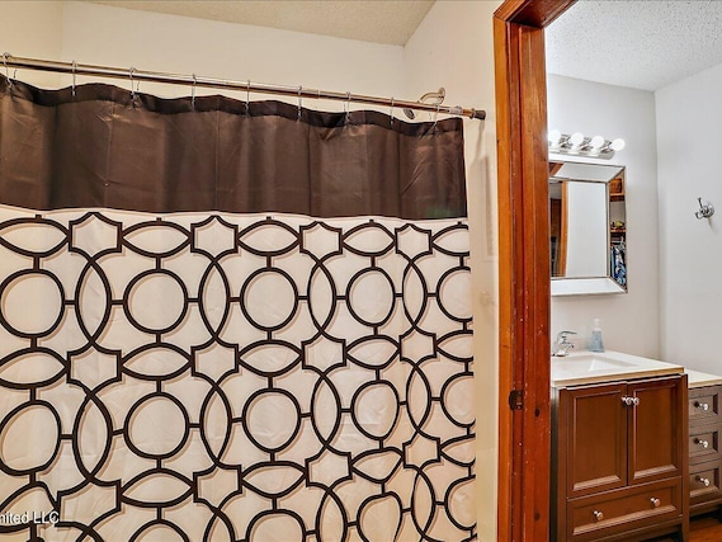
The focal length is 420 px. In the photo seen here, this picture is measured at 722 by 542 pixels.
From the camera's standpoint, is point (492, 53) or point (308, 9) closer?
point (492, 53)

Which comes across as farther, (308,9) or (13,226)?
(308,9)

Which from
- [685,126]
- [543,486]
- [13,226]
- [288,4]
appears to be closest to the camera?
[13,226]

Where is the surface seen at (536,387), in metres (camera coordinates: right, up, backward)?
(0.49, -0.33, -1.18)

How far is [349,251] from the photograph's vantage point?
3.58 ft

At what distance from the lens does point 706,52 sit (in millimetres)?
2134

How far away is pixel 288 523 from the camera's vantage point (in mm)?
1026

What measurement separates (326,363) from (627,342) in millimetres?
2227

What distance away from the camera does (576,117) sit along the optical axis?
2517 mm

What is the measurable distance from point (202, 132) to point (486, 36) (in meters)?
0.92

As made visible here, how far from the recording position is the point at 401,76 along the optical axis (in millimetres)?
2095

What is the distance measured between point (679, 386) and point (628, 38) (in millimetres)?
1687

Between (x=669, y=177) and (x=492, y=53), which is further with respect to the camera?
(x=669, y=177)

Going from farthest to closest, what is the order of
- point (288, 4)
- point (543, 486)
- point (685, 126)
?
point (685, 126) → point (288, 4) → point (543, 486)

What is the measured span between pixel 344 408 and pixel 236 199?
1.95 feet

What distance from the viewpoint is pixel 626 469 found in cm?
187

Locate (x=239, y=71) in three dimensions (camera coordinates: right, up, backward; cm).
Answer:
(-55, 90, -189)

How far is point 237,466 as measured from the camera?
1003 mm

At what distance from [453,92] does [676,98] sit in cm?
183

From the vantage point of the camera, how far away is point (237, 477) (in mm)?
1002

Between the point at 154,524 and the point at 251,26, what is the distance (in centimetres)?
194

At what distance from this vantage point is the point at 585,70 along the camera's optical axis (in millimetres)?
2403

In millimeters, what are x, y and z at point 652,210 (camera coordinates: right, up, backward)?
(1778, 371, -2570)
